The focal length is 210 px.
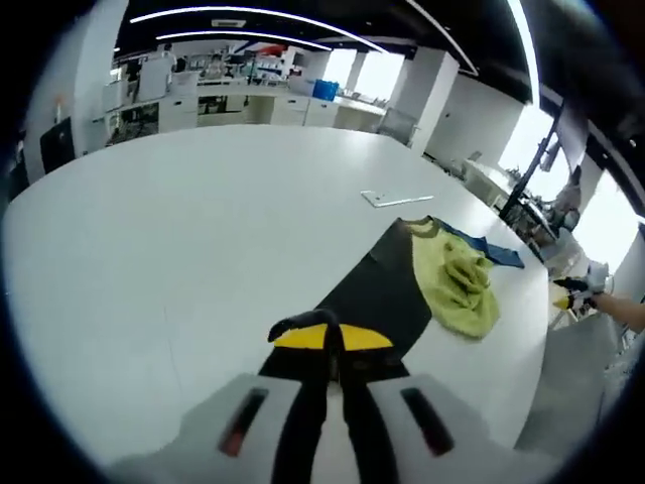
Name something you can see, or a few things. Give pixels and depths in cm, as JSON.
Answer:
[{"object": "black template sheet", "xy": [378, 293], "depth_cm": 28.9}]

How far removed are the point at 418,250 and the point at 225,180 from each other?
418 mm

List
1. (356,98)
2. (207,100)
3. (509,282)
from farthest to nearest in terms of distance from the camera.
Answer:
1. (356,98)
2. (207,100)
3. (509,282)

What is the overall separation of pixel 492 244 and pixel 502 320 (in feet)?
1.02

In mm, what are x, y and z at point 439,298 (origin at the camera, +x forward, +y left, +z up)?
(301, -175, -102)

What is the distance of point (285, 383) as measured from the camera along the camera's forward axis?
0.205 ft

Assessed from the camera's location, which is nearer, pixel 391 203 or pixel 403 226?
pixel 403 226

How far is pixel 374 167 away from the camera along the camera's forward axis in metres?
0.66

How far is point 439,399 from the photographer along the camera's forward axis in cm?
4.8

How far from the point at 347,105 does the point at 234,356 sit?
9.667 feet

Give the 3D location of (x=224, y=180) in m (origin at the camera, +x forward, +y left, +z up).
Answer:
(0.395, 0.226, 0.115)

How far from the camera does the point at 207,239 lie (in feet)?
0.91

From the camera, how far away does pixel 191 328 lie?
0.18m

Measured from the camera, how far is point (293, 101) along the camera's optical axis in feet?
6.31

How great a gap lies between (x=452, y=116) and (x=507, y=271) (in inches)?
209.50

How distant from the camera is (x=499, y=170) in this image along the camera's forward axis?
3551 millimetres

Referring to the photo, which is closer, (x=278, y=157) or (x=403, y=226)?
(x=403, y=226)

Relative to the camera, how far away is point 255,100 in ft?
7.15
